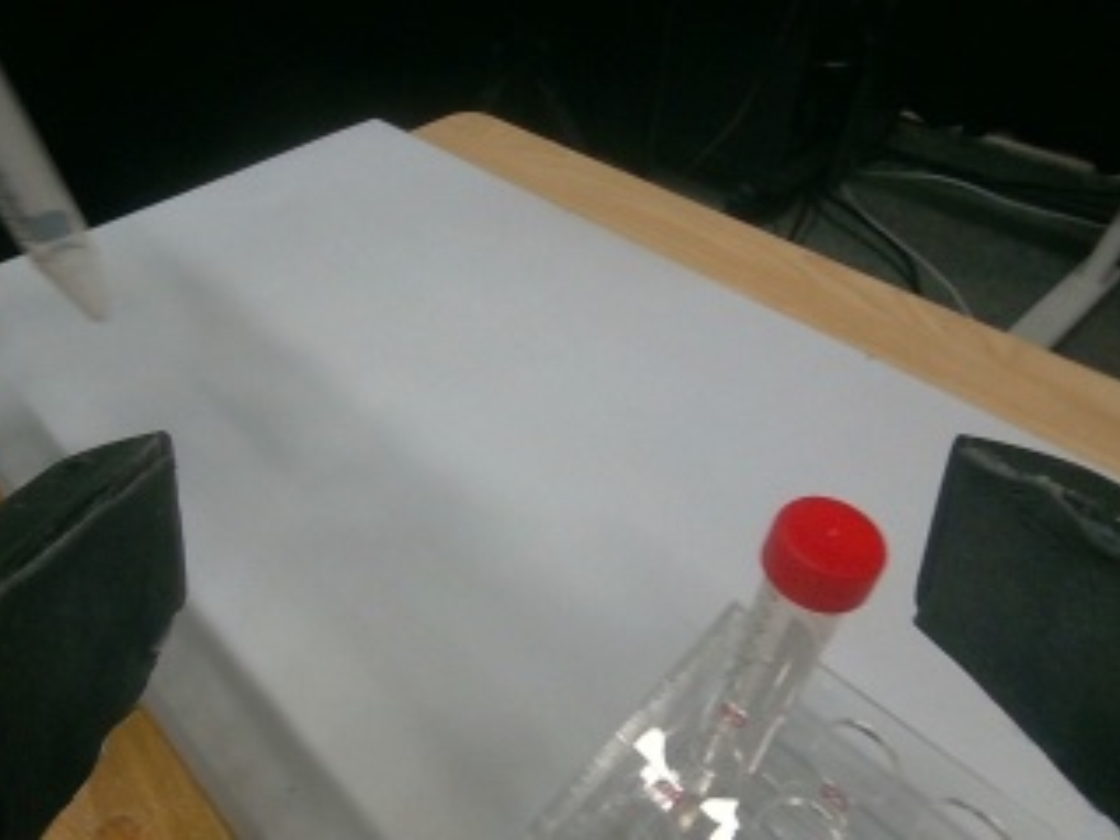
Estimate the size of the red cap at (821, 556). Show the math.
Actual size ≈ 2.1 cm
Endpoints: (799, 603), (847, 506)
Size in pixels = √((847 − 799)² + (603 − 506)²) = 108 px
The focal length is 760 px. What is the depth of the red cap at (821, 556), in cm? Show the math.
Depth = focal length × actual size ÷ size in pixels = 760 × 2.1 ÷ 108 = 14.8 cm
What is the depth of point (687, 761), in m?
0.168
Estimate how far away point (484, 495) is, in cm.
31.7
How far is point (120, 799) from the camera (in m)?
0.214
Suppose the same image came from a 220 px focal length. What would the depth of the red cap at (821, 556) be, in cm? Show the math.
Depth = focal length × actual size ÷ size in pixels = 220 × 2.1 ÷ 108 = 4.3 cm
